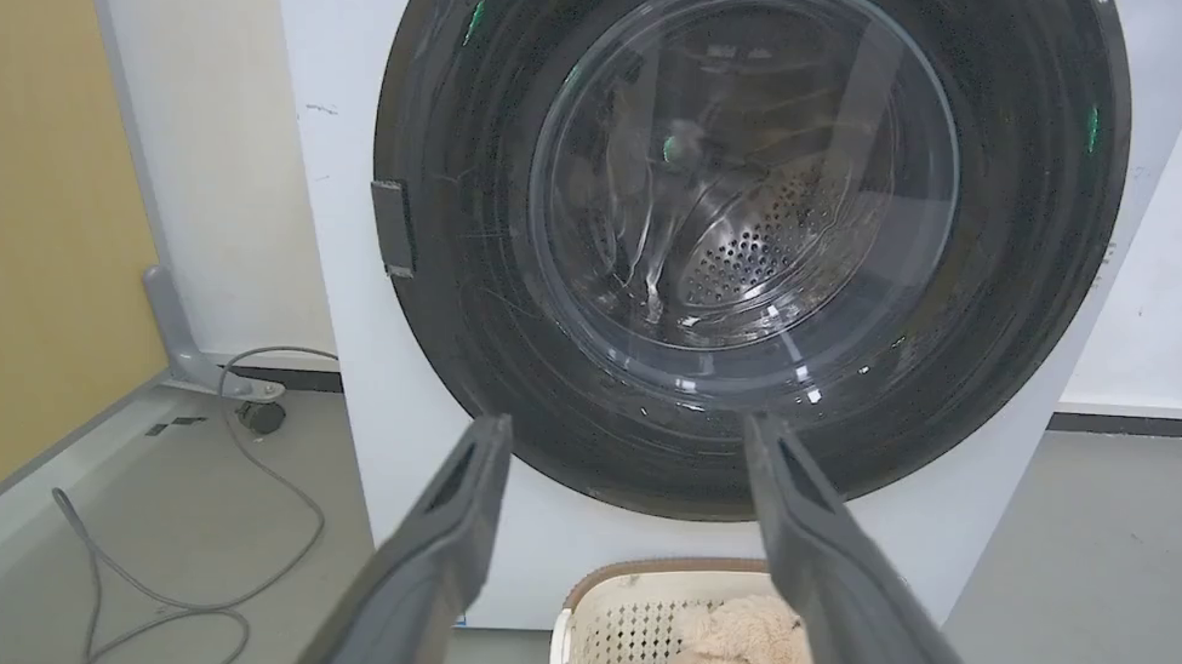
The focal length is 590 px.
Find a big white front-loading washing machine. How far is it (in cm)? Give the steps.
Location: (707, 198)
Endpoints: (329, 301), (1102, 301)
Apparent size = 1102 - 329 = 773 px
True size ≈ 59.3 cm
Distance = focal length * true size / apparent size = 590 * 59.3 / 773 = 45.3 cm
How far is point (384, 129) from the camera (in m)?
0.358
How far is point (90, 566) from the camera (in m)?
0.706
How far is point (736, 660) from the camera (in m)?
0.525
